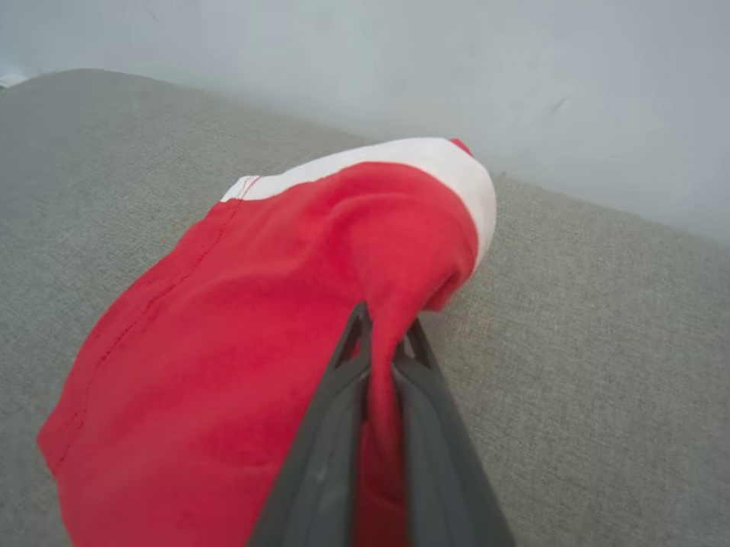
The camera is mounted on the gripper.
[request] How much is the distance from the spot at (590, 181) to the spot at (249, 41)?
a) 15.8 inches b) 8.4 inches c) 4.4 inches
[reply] a
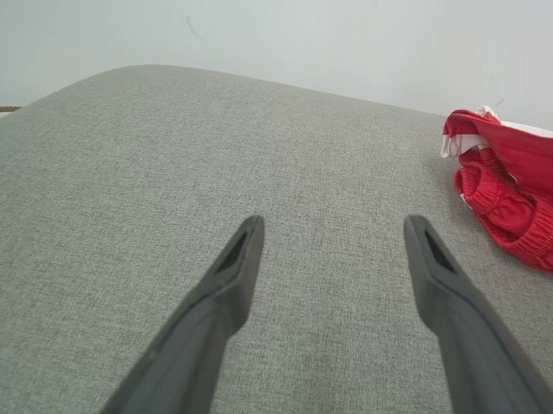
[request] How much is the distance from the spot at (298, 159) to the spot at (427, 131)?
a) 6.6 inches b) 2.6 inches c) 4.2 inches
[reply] a
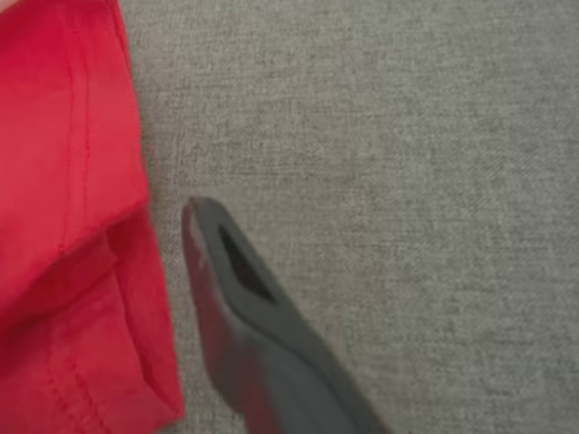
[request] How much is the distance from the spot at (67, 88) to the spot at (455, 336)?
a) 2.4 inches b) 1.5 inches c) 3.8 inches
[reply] c
